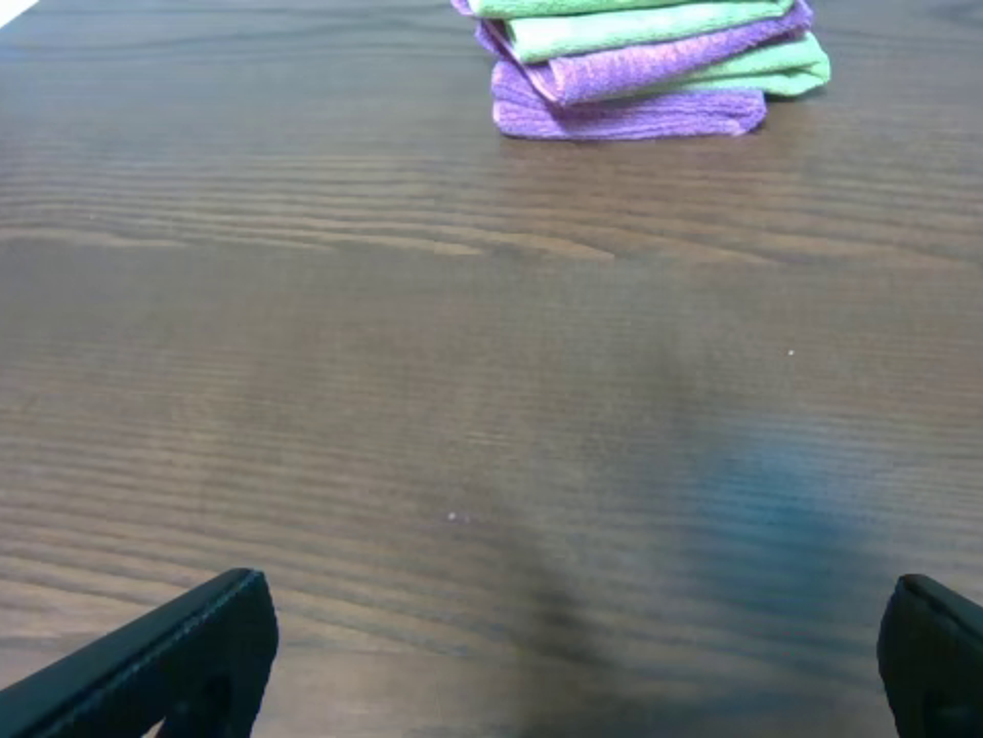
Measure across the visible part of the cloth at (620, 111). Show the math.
Physical size ≈ 14.2 cm
Endpoints: (494, 97), (754, 127)
Apparent size = √((754 − 494)² + (127 − 97)²) = 262 px
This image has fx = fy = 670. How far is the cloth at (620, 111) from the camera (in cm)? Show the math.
Depth = focal length × physical size / apparent size = 670 × 14.2 / 262 = 36.3 cm
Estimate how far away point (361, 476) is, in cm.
24.6
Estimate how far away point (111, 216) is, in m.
0.36
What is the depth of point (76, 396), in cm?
28.3
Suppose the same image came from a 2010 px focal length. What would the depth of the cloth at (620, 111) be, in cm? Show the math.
Depth = focal length × physical size / apparent size = 2010 × 14.2 / 262 = 108.9 cm
